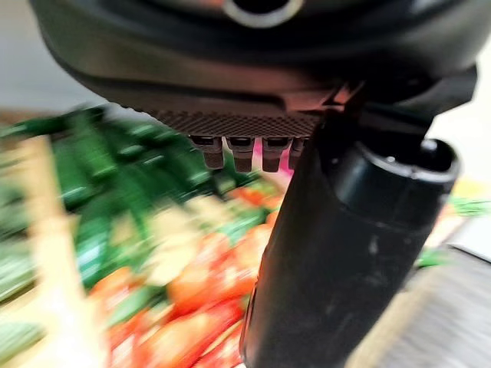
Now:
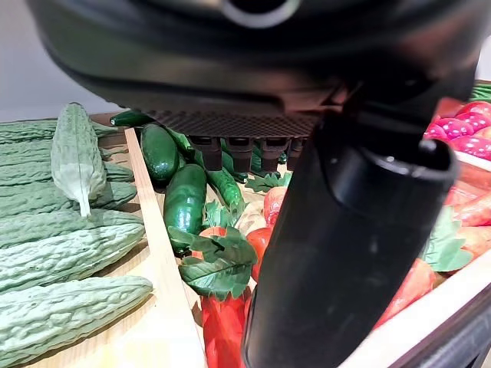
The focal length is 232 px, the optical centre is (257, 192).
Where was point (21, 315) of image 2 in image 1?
out of view
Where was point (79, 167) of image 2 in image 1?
out of view
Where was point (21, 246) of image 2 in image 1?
out of view
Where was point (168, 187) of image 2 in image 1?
[76, 215]
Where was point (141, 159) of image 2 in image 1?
[49, 180]
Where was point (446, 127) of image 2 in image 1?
hidden
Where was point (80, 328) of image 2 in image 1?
out of view
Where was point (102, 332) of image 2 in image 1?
out of view
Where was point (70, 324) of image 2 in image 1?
out of view
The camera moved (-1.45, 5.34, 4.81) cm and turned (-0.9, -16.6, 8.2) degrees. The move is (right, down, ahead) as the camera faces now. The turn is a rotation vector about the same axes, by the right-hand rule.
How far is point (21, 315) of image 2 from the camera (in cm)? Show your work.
Same point in image 1: out of view, so can't triangulate
Estimated depth ≈ 13.6 cm
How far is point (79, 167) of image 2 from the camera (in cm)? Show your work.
Same point in image 1: out of view, so can't triangulate
Estimated depth ≈ 21.8 cm
